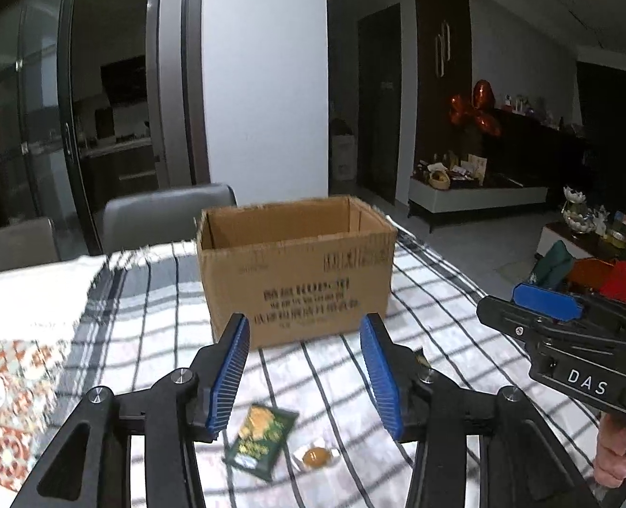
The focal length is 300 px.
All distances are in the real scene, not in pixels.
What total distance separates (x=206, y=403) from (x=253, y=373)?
0.293 meters

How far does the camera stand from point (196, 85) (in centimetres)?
108.1

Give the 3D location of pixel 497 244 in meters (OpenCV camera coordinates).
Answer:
(1.592, -0.074, 2.173)

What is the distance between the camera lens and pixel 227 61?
1.065 metres

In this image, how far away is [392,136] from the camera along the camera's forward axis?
270.6 centimetres

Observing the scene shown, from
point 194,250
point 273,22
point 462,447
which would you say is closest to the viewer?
point 462,447

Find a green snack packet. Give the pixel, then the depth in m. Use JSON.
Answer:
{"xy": [262, 441], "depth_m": 0.248}

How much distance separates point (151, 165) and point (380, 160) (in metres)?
2.543

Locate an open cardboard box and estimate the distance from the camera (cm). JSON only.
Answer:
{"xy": [299, 270], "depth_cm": 32.5}

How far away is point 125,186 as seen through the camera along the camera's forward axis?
2.797 m

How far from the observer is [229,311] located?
327 millimetres

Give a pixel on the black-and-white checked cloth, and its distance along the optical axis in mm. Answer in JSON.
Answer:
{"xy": [428, 299], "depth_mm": 463}

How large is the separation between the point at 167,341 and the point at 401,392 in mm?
392

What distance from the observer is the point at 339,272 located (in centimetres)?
34.1

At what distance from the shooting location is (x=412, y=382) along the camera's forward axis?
78 mm

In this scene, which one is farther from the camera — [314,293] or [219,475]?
[314,293]

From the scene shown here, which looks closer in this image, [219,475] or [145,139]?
[219,475]

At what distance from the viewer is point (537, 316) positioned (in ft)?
0.407

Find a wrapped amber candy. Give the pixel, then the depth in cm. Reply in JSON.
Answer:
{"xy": [316, 457], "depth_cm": 23.3}

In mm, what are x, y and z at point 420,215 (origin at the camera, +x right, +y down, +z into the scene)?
(990, -348, 2558)

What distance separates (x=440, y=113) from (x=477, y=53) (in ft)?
2.876
